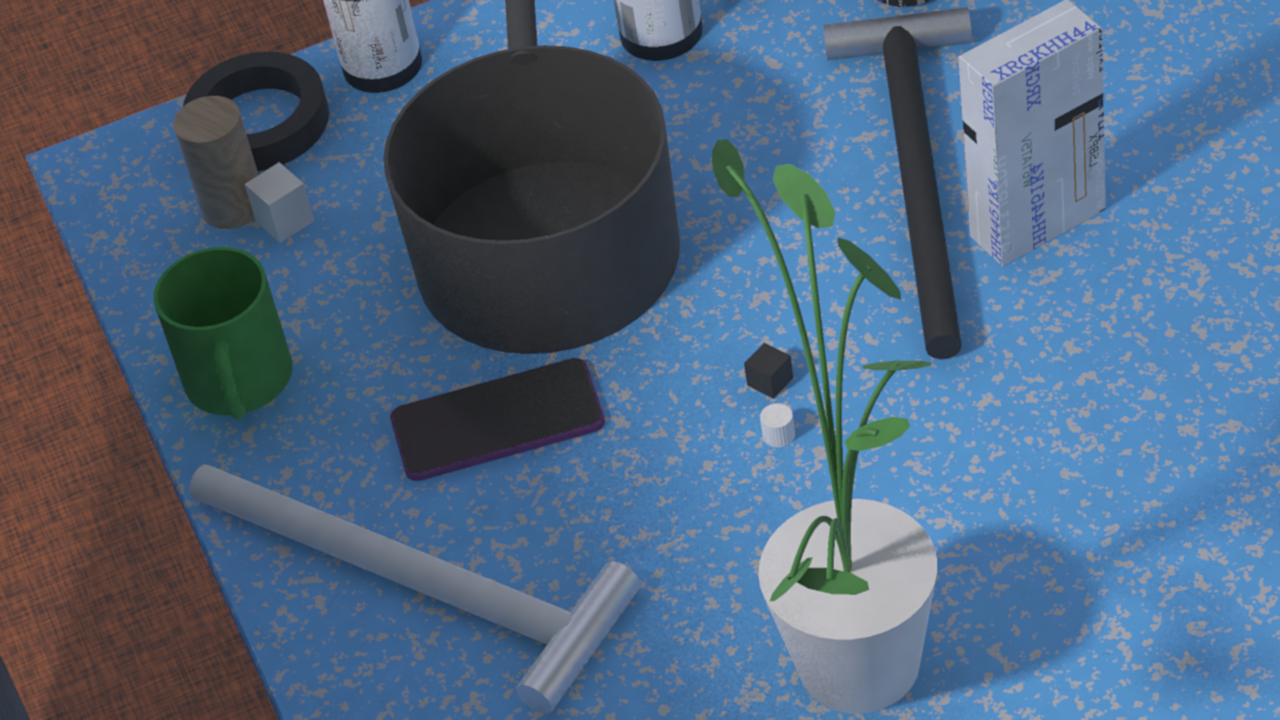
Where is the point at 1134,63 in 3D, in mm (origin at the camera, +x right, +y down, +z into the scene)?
(369, -222, 2300)

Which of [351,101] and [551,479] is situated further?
[351,101]

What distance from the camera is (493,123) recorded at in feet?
7.430

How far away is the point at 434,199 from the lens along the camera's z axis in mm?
2263

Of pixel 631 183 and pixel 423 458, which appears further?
pixel 631 183

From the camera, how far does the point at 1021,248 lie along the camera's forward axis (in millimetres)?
2175

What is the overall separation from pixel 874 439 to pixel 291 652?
470 mm

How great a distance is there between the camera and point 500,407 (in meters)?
2.134

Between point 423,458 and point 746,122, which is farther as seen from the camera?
point 746,122

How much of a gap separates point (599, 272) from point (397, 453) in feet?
0.615

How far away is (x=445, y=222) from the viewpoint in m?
2.271

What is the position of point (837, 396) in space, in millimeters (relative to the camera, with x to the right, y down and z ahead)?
(114, 21, 1777)

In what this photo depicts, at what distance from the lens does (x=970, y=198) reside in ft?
7.112

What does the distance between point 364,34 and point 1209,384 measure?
700 mm

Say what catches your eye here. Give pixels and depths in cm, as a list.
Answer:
- hammer [442,581]: 201.6 cm
- box [1034,131]: 210.2 cm

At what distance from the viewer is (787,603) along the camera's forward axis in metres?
1.874

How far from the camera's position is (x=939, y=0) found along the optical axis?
237.4 cm

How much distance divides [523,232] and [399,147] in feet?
0.393
